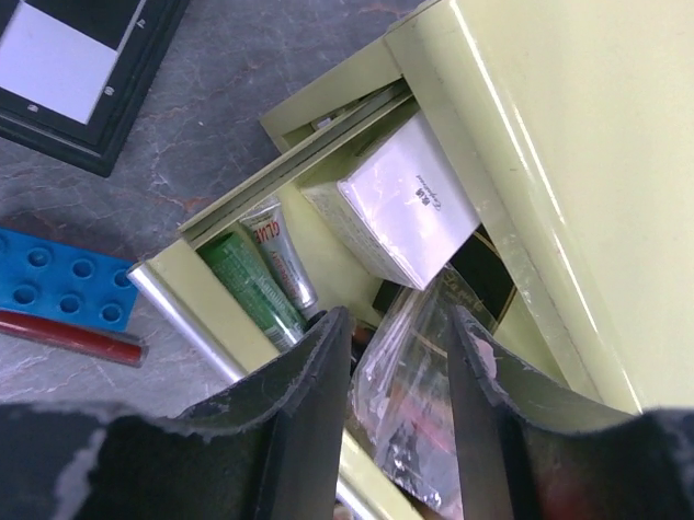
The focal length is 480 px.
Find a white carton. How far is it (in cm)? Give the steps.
Location: (409, 203)
Edges: (363, 155), (441, 267)
Span in pixels = sqrt((441 - 363)^2 + (267 - 155)^2) = 136 px
True span ≈ 5.7 cm
Distance = focal length * true span / span in pixels = 480 * 5.7 / 136 = 20.1 cm
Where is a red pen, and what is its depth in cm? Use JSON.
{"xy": [63, 333], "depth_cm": 22.4}
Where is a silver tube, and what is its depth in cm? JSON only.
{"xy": [284, 257], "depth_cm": 20.7}
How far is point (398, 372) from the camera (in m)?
0.216
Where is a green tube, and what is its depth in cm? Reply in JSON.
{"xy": [250, 282], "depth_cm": 19.2}
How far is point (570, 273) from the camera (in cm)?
17.3
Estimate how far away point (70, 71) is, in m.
0.200
